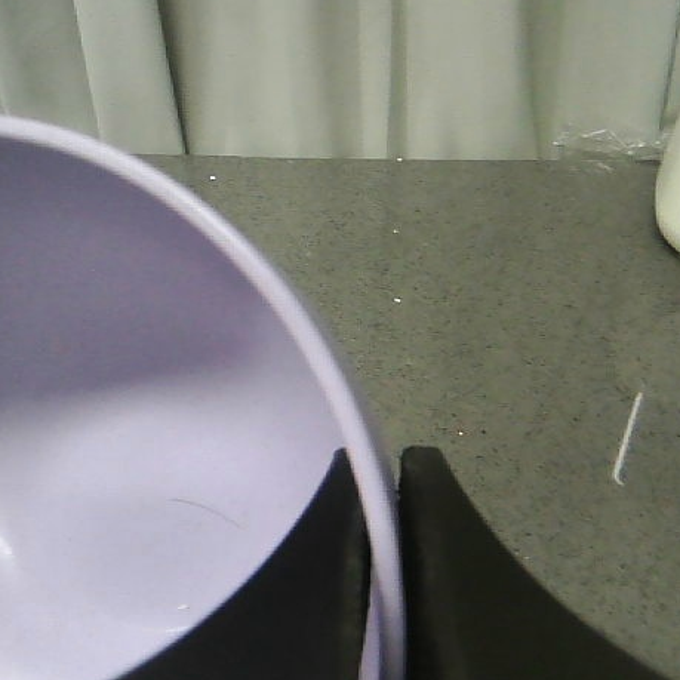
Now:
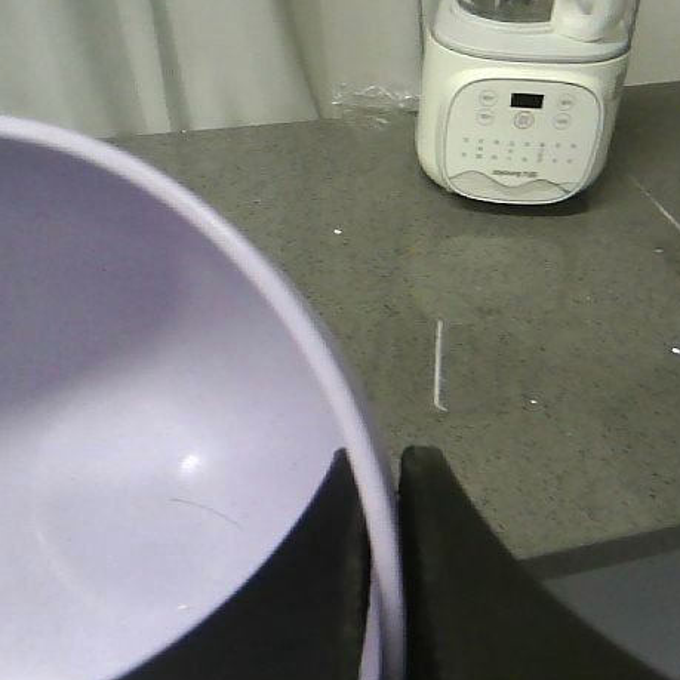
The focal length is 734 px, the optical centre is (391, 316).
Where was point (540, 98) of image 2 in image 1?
out of view
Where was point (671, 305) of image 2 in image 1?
out of view
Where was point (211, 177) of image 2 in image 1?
[425, 211]
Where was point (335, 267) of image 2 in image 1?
[558, 333]
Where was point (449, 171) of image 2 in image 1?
out of view
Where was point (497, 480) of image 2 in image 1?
out of view
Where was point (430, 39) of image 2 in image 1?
out of view
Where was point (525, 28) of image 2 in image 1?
out of view
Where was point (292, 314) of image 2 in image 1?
moved
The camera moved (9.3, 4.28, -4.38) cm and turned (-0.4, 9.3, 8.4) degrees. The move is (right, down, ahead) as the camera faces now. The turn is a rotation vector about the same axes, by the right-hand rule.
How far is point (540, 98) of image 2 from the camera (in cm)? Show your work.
Match in image 1: out of view, so can't triangulate
Depth: about 68.9 cm
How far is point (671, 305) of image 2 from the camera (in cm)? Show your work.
Match in image 1: out of view, so can't triangulate
Depth: about 66.3 cm
